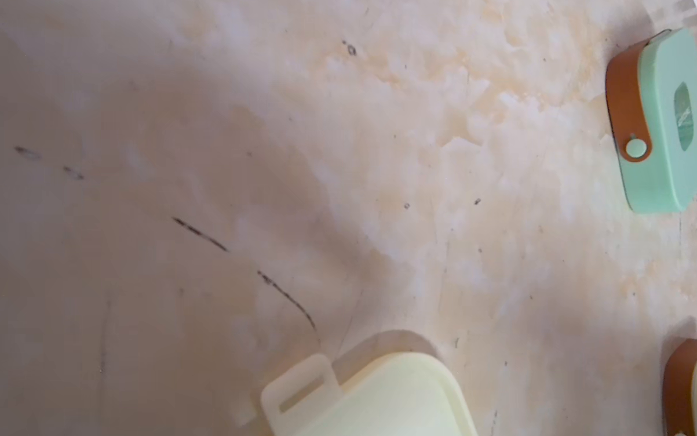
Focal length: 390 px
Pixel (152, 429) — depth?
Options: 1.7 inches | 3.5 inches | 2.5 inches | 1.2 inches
3.5 inches
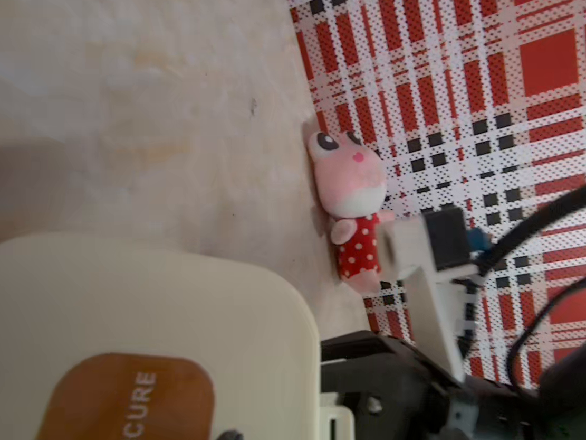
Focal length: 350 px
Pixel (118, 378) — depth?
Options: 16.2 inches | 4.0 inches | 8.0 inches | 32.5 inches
4.0 inches
